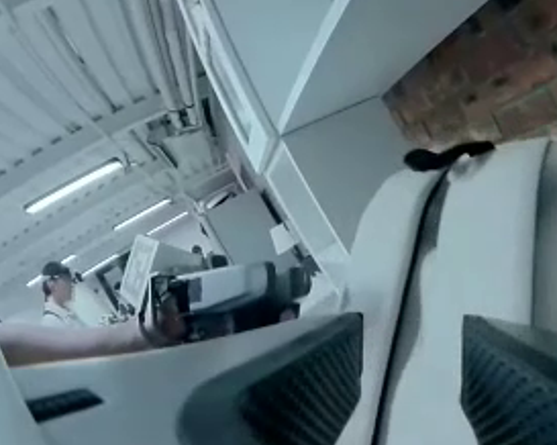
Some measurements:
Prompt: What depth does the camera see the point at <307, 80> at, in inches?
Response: 13.1 in

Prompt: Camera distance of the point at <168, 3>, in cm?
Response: 162.0 cm

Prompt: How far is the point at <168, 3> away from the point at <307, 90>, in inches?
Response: 70.5 in

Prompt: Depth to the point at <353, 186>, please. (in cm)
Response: 53.8 cm

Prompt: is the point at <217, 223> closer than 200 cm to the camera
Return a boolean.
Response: false

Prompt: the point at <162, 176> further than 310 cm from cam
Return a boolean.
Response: true

